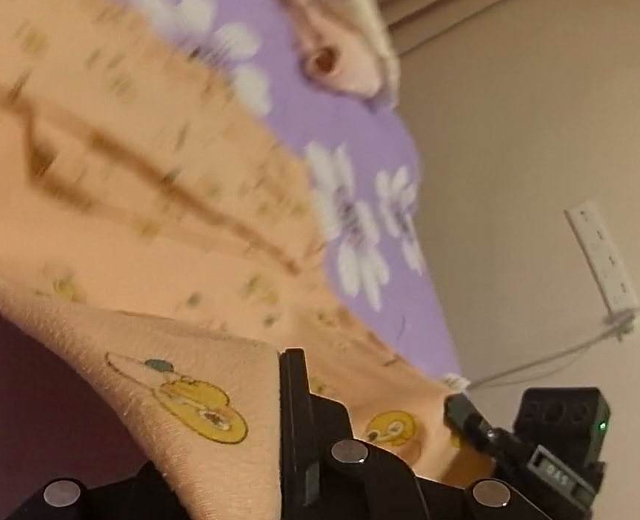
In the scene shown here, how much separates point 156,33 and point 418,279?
0.629 m

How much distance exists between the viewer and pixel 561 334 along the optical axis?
1111 mm

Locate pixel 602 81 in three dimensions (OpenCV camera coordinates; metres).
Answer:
(0.952, -0.574, 1.225)

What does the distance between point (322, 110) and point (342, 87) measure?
0.212ft

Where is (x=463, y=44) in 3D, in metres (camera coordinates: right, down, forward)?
(0.557, -0.804, 1.536)

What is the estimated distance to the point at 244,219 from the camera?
0.362m

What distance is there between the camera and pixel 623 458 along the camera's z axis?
91.9cm

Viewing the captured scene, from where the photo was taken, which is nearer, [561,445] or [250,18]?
[561,445]

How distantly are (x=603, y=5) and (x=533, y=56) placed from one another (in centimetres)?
39.6

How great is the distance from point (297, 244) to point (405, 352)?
275 millimetres

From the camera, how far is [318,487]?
0.266 ft

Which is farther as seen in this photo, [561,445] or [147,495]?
[561,445]

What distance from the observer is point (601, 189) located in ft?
3.797

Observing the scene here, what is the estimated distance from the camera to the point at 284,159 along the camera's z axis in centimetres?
49.1

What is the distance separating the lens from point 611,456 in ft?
3.075

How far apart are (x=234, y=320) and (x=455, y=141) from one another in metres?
1.325

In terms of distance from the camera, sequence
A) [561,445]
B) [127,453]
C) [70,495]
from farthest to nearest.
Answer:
[561,445], [127,453], [70,495]

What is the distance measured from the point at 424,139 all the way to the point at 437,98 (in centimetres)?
17.4

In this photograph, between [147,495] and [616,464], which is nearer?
[147,495]

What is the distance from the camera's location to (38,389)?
15.5 centimetres

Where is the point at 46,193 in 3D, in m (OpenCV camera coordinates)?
(-0.135, -0.032, 0.195)

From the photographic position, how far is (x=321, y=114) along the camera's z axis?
2.134 feet

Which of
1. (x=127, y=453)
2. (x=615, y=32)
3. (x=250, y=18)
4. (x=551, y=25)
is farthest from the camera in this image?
(x=551, y=25)
